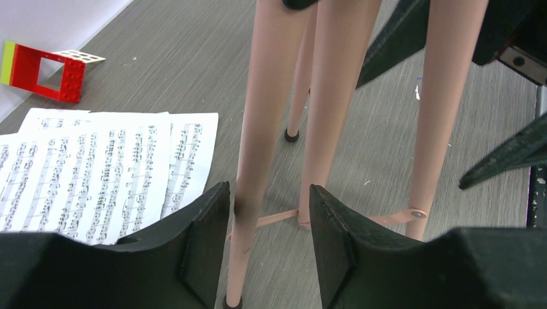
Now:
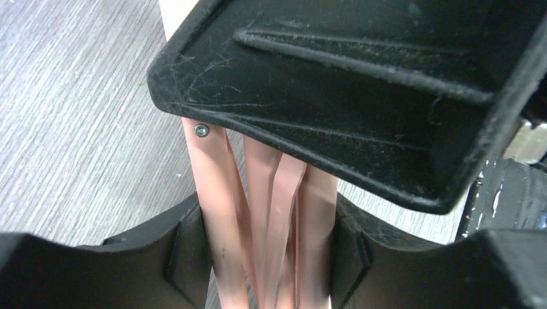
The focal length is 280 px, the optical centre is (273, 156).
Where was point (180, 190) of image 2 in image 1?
hidden
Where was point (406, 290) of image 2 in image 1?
on the gripper
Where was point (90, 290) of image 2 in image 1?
on the gripper
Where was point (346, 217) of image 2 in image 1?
on the gripper
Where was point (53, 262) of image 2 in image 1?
on the gripper
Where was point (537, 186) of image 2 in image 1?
out of view
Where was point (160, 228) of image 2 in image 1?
on the gripper
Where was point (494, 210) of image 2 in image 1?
out of view
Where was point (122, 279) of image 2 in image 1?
on the gripper
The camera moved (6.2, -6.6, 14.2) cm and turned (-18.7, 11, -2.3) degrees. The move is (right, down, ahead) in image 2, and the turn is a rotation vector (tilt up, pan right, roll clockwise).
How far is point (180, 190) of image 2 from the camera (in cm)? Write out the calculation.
In image 1: hidden, so can't triangulate
Depth ≈ 19.5 cm
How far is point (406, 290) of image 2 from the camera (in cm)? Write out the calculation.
In image 1: it moves with the camera, so can't triangulate
Depth ≈ 5.6 cm
